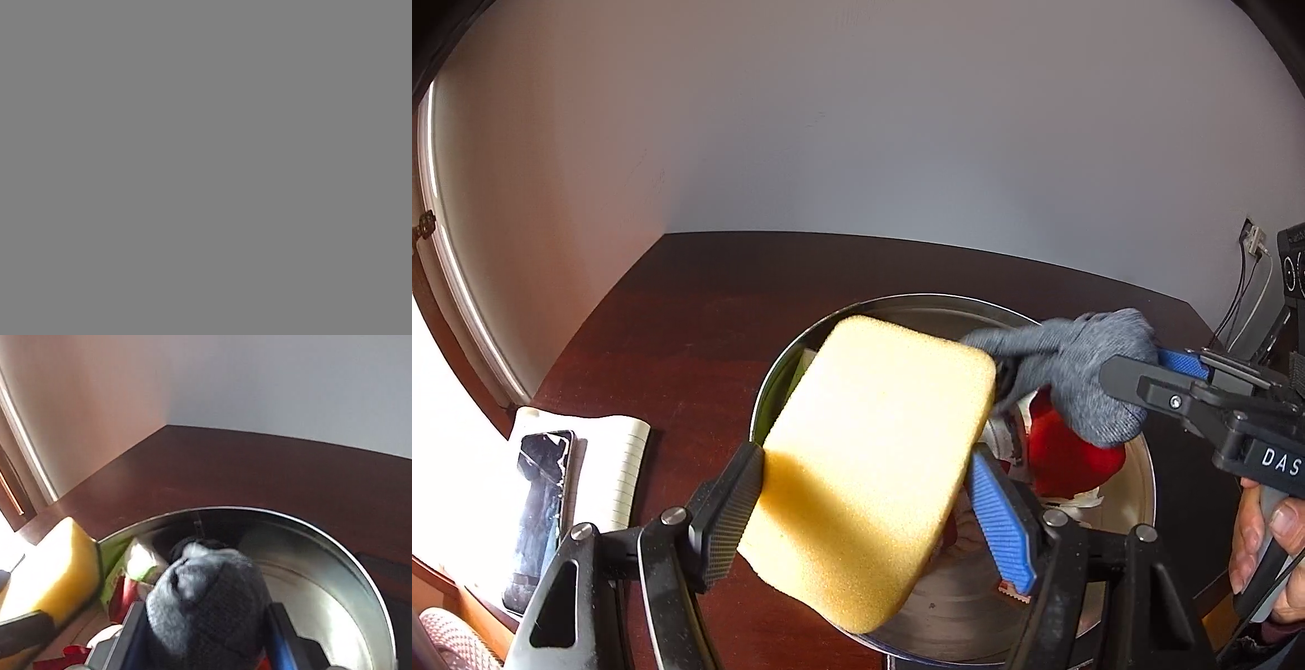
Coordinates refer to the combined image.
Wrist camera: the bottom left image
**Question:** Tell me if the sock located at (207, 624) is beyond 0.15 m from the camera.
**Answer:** no

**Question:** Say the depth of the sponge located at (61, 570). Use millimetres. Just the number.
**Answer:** 180

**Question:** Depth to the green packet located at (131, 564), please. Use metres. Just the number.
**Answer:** 0.286

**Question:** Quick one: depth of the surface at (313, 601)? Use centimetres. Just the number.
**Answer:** 24.5

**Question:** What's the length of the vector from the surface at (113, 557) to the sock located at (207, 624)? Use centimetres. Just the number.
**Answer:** 23.0

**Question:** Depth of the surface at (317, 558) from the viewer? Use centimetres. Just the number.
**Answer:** 24.3

